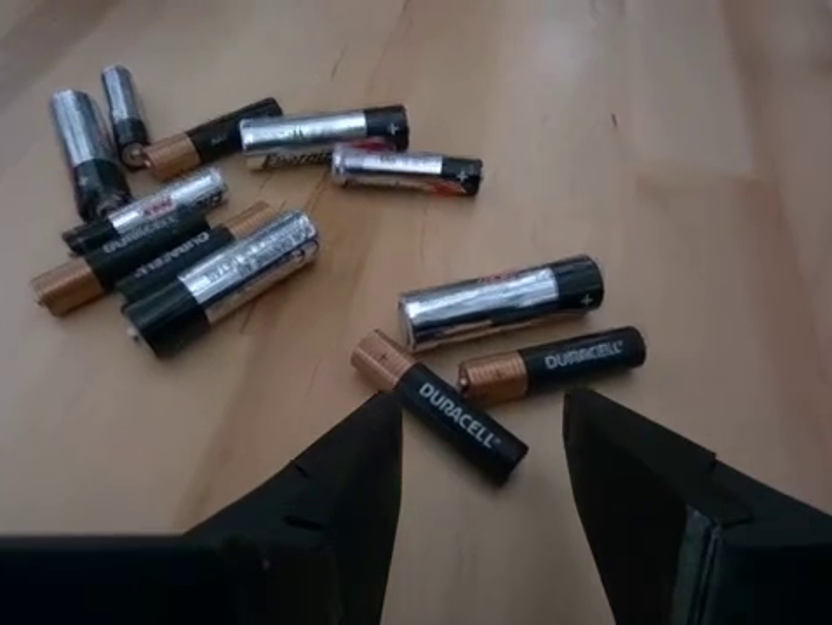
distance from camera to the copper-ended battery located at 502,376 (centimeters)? It's 12.4 cm away.
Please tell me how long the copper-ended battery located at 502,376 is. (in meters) Around 0.045 m long.
